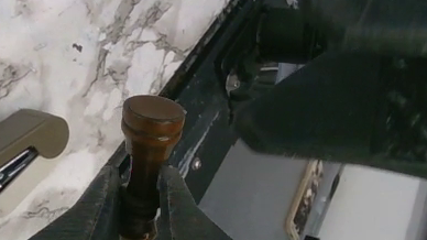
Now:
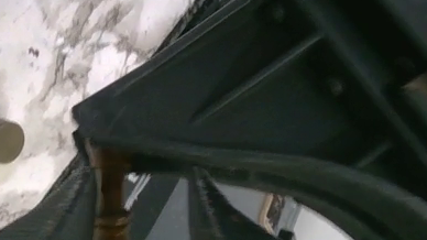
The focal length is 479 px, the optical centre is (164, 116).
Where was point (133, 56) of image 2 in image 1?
[171, 55]
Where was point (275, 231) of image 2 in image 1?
[301, 237]
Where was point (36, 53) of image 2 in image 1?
[80, 48]
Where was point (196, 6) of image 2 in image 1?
[230, 6]
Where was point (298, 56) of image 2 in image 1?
moved
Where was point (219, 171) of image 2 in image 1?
moved
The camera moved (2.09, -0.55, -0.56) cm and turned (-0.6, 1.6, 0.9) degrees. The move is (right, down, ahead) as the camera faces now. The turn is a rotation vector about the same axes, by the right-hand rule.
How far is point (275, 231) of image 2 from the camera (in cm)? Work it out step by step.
In image 1: (301, 237)
Lens distortion: small
With the camera's turn undone = (301, 237) rotated by (0.6, -1.6, -0.9) degrees = (288, 229)
Shift in x = 288 - 275 = 13 px
Pixels from centre = 288 - 164 = 124 px
Depth = (focal length * move right - pixels from centre * move ahead) / shift = (479 * 2.09 - 124 * (-0.56)) / 13 = (1001.11 - (-69.44)) / 13 = 1070.55 / 13 = 82.3 cm
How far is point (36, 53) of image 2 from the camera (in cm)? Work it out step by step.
In image 1: (80, 48)
Lens distortion: small
With the camera's turn undone = (80, 48) rotated by (0.6, -1.6, -0.9) degrees = (65, 44)
Shift in x = 65 - 36 = 29 px
Pixels from centre = 65 - 164 = -99 px
Depth = (focal length * move right - pixels from centre * move ahead) / shift = (479 * 2.09 - (-99) * (-0.56)) / 29 = (1001.11 - 55.44) / 29 = 945.67 / 29 = 32.6 cm
